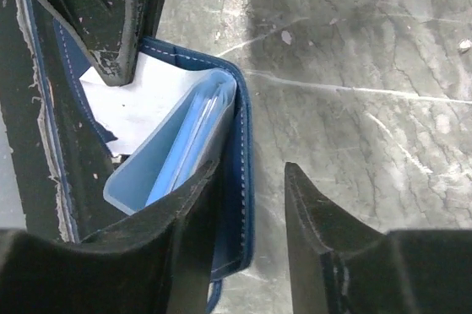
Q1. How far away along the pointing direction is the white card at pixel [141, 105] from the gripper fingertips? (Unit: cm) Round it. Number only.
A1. 3

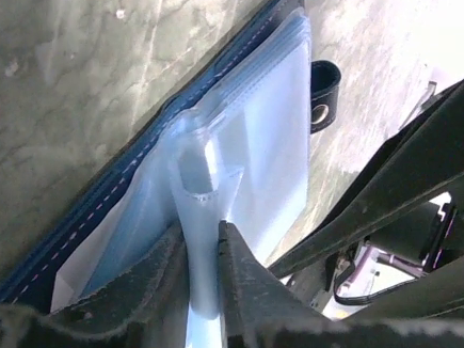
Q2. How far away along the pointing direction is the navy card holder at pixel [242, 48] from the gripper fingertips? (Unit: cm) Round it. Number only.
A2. 4

